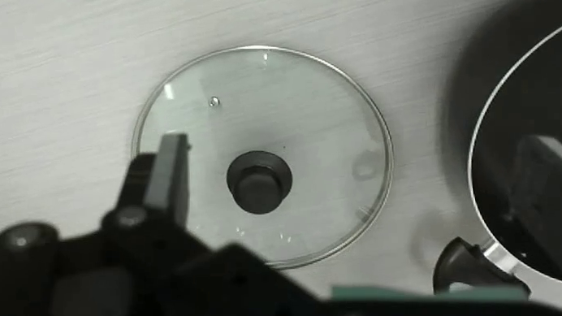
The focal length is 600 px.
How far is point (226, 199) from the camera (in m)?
0.604
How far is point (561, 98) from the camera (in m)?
0.508
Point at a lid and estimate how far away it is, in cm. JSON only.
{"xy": [291, 158], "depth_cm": 57.5}
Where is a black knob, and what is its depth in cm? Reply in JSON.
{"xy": [258, 179], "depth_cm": 51.4}
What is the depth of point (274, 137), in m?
0.568
